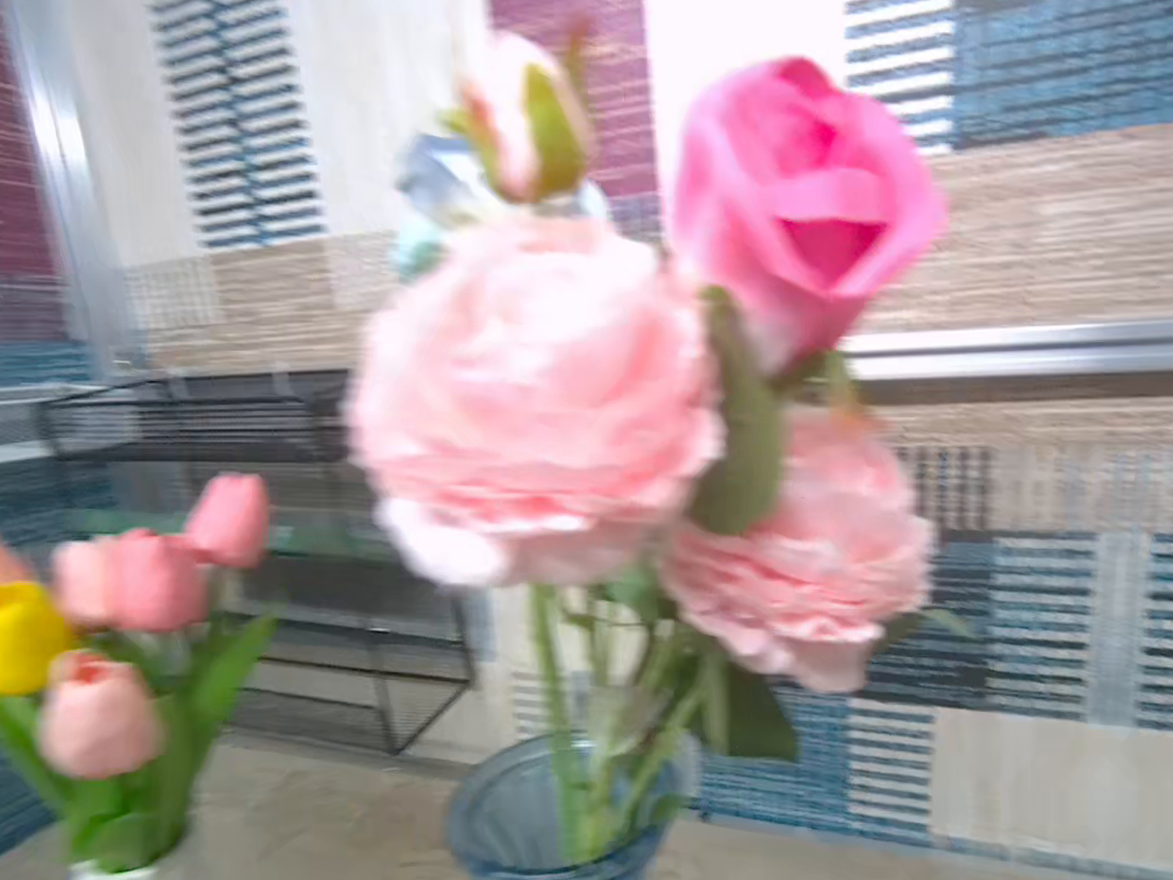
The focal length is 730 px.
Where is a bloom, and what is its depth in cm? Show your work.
Position in the image: (795, 586)
Edge pixels: (726, 647), (904, 473)
Apparent size = √((904 − 726)² + (647 − 473)²) = 249 px
Physical size ≈ 6.2 cm
Depth = focal length × physical size / apparent size = 730 × 6.2 / 249 = 18.2 cm
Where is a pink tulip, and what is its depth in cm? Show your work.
Position in the image: (100, 721)
Edge pixels: (89, 779), (115, 662)
Apparent size = √((115 − 89)² + (779 − 662)²) = 120 px
Physical size ≈ 4.2 cm
Depth = focal length × physical size / apparent size = 730 × 4.2 / 120 = 25.6 cm
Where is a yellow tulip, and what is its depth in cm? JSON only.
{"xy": [14, 627], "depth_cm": 28.7}
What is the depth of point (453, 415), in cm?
12.9
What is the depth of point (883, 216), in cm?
14.0
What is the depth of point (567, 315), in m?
0.130
